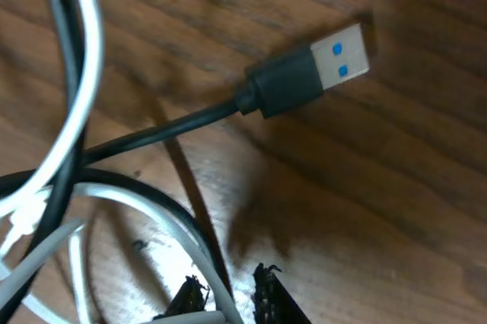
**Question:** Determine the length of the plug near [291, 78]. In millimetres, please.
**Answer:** Roughly 40 mm.

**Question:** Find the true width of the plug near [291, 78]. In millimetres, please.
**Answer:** Roughly 15 mm.

